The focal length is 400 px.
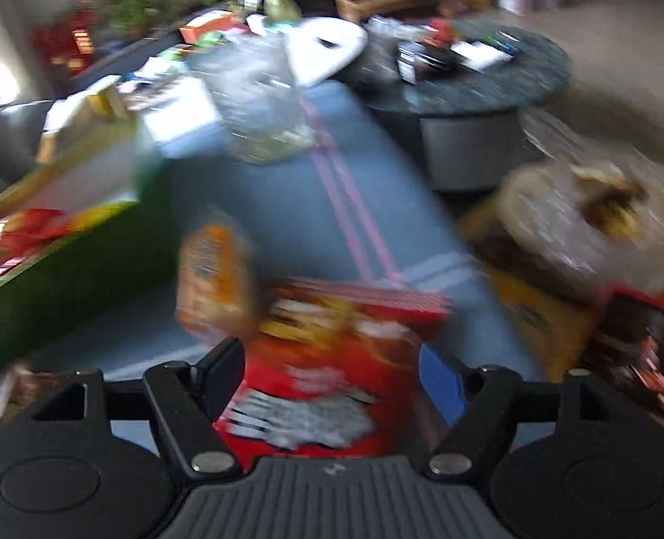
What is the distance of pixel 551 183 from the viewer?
12.39 inches

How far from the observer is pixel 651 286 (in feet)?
0.727

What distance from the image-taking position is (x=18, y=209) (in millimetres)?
361

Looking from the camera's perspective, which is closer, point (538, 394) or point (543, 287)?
point (538, 394)

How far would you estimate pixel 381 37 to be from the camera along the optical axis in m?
0.877

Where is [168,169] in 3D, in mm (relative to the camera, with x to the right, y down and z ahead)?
(-172, -104, 390)

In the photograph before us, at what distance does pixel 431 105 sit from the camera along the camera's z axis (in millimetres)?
717

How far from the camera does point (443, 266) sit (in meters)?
0.225

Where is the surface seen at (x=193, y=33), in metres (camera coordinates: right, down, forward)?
(-0.429, -0.721, 1.039)

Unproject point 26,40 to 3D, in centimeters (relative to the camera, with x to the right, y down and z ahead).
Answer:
(-178.6, -129.9, 154.5)

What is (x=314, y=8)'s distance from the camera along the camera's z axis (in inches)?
80.51

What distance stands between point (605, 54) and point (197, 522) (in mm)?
2339

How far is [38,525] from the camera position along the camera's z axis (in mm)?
36

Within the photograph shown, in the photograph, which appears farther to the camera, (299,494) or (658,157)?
(658,157)

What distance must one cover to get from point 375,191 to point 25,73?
94.03 inches

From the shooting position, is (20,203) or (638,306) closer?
(638,306)

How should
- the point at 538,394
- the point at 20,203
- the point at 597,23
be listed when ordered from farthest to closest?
the point at 597,23, the point at 20,203, the point at 538,394

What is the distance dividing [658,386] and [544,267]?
5.54 inches

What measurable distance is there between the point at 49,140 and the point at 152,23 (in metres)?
1.634

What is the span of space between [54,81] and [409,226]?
254.3 centimetres

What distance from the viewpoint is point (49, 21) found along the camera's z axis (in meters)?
1.643

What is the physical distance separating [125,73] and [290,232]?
7.540 feet

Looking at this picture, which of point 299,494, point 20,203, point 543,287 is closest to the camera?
point 299,494
